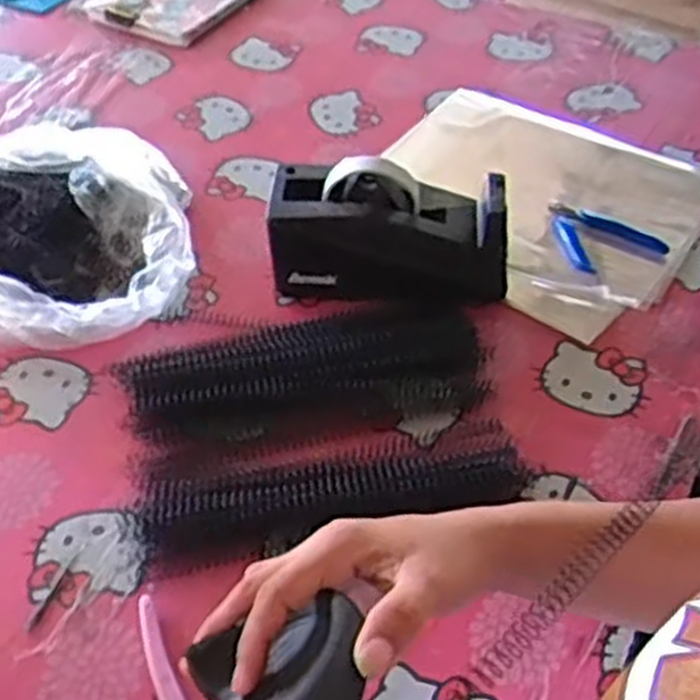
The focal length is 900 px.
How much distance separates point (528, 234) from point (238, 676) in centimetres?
57.1

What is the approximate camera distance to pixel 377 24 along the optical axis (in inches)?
44.70

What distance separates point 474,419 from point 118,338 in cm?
30.3

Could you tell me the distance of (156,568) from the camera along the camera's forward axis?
614 mm

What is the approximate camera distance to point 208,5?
1164mm

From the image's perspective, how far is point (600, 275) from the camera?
79.5 cm

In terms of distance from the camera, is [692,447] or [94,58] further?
[94,58]

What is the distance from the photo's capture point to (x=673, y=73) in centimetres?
103.4

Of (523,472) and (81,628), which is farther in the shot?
(523,472)

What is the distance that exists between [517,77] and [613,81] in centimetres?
10.8

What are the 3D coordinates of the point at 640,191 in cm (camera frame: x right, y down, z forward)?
(28.1, -15.3, 87.1)

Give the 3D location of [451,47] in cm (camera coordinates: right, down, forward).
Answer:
(12.2, -36.2, 108.6)

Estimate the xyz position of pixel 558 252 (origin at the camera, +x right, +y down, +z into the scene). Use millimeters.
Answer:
(191, -89, 822)

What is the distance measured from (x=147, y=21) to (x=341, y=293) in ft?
1.814

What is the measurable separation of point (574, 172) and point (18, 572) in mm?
626

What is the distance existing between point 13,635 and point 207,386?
22.1cm

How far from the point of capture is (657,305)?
30.75 inches

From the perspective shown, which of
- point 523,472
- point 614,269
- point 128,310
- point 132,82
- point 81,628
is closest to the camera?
point 81,628

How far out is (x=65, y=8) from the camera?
3.830ft

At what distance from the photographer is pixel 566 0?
2026 millimetres

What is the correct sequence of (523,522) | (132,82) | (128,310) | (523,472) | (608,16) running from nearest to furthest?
(523,522)
(523,472)
(128,310)
(132,82)
(608,16)

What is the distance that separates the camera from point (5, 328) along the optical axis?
2.435 feet

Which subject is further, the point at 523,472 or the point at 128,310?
the point at 128,310
